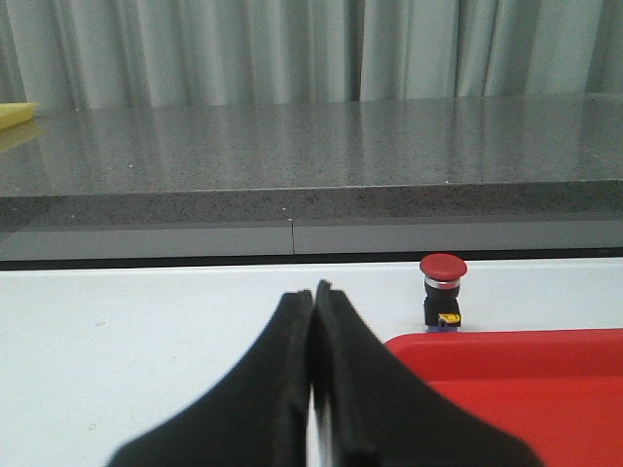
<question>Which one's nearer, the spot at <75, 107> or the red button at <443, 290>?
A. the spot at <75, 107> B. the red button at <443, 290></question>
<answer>B</answer>
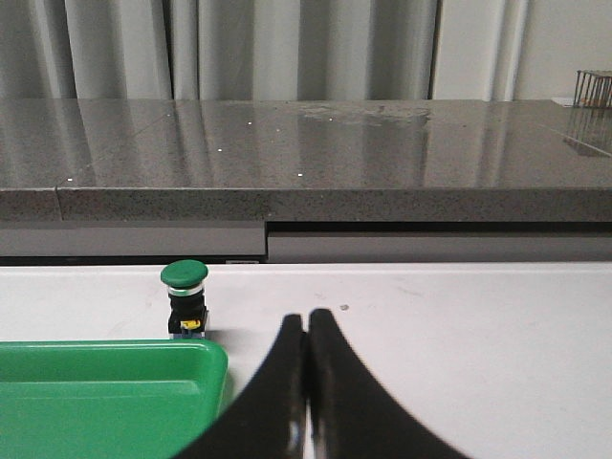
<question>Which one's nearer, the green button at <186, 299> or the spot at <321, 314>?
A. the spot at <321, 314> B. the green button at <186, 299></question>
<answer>A</answer>
